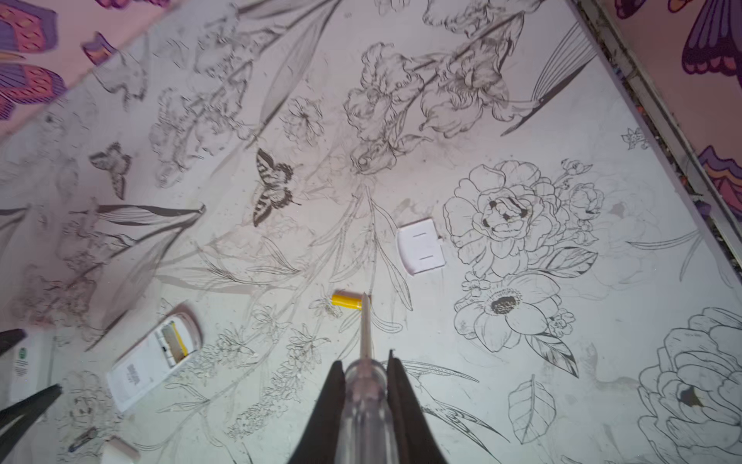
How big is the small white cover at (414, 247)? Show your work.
Physical size ≈ 4.4 cm
Endpoints: (398, 253), (439, 240)
Apparent size = sqrt((439 - 398)^2 + (253 - 240)^2) = 43 px
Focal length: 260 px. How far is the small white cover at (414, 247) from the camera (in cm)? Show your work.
Distance from the camera = focal length * physical size / apparent size = 260 * 4.4 / 43 = 26.6 cm
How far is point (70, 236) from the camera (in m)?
0.398
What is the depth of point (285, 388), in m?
0.302
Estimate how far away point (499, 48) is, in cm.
27.1
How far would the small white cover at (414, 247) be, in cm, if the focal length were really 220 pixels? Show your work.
Distance from the camera = focal length * physical size / apparent size = 220 * 4.4 / 43 = 22.5 cm
